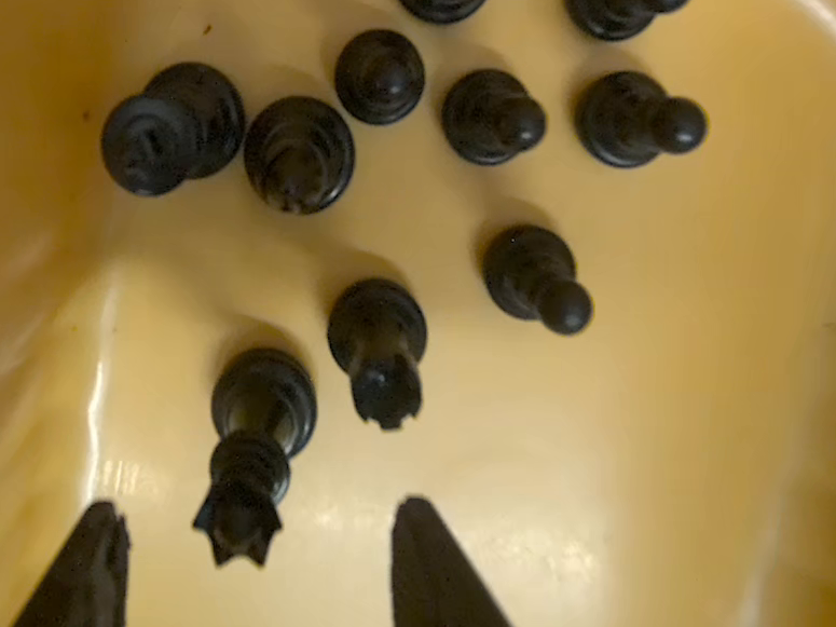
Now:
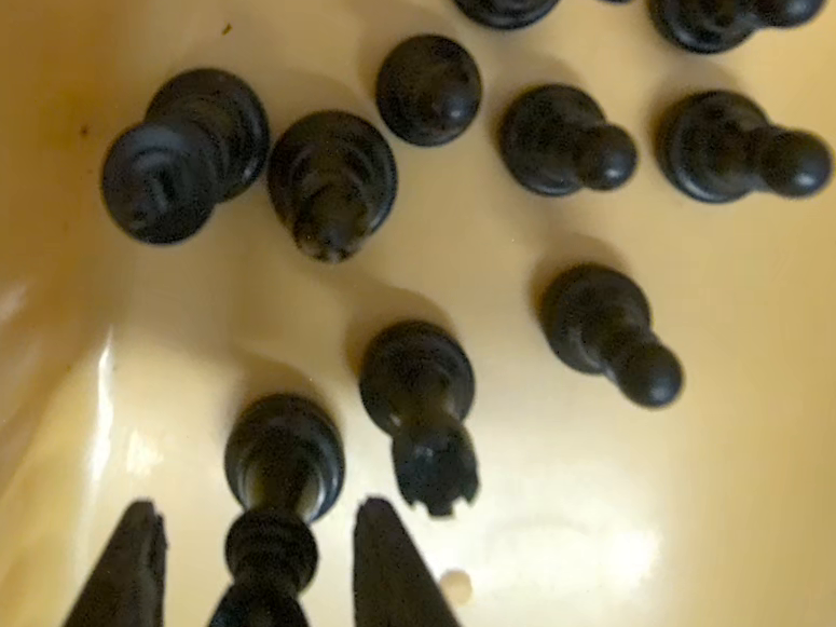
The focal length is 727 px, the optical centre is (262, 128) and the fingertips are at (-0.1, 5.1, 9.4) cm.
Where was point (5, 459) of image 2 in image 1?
[20, 400]
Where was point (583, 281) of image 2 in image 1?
[516, 238]
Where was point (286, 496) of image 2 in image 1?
[264, 425]
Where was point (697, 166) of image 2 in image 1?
[607, 135]
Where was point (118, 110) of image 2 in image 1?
[114, 97]
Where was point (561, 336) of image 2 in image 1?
[498, 285]
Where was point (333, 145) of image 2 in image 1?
[298, 122]
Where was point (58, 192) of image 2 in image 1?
[66, 166]
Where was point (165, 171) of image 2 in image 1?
[153, 131]
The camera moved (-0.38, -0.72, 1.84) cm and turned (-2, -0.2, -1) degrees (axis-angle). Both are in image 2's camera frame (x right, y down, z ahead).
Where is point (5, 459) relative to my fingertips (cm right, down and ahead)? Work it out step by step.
In image 1: (20, 400)
Lens distortion: small
Without the rotation = (20, 400) rotated by (2, 0.2, 1) degrees = (21, 367)
Shift in y = 367 − 459 = -92 px
Pixels from centre = 367 − 128 = 239 px
Depth = (focal length × move down − pixels from centre × move ahead) ÷ shift = (727 × (-0.72) − 239 × 1.84) ÷ (-92) = (-523.44 − 439.76) ÷ (-92) = -963.2 ÷ (-92) = 10.5 cm
Right of the camera ≈ -3.7 cm
Down from the camera ≈ 4.5 cm
Offset = (right, down, depth) − fingertips = (-3.7, 4.5, 10.5) − (-0.1, 5.1, 9.4) = (-3.6, -0.6, 1.1) cm
Is that point where the fingertips would close? maybe
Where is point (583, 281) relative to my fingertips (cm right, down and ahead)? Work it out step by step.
In image 1: (516, 238)
Lens distortion: small
Without the rotation = (516, 238) rotated by (2, 0.2, 1) degrees = (516, 217)
Shift in x = 516 − 583 = -67 px
Pixels from centre = 516 − 262 = 254 px
Depth = (focal length × move right − pixels from centre × move ahead) ÷ shift = (727 × (-0.38) − 254 × 1.84) ÷ (-67) = (-276.26 − 467.36) ÷ (-67) = -743.62 ÷ (-67) = 11.1 cm
Right of the camera = (x − centre x) × depth ÷ focal length = (583 − 262) × 11.1 ÷ 727 = 4.9 cm
Down from the camera = (y − centre y) × depth ÷ focal length = (281 − 128) × 11.1 ÷ 727 = 2.3 cm
Offset = (right, down, depth) − fingertips = (4.9, 2.3, 11.1) − (-0.1, 5.1, 9.4) = (5.0, -2.8, 1.7) cm
Is that point where the fingertips would close? no
